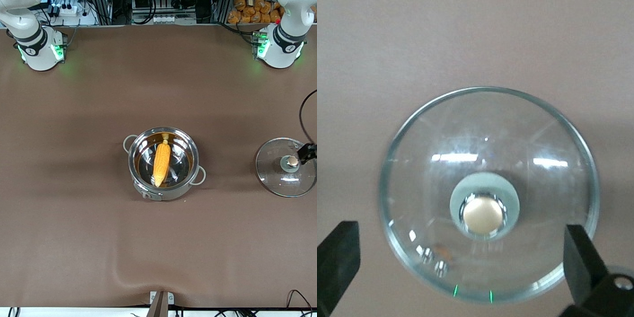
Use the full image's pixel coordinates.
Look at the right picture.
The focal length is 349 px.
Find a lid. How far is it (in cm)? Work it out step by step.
Location: (463, 144)
Edge pixels: (378, 195), (599, 195)
Size in the image = 599 - 378 = 221 px
True size: about 24.5 cm
Depth = focal length * true size / size in the image = 349 * 24.5 / 221 = 38.7 cm
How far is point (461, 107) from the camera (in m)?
0.38
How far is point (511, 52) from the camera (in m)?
0.38
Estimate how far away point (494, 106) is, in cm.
37.9
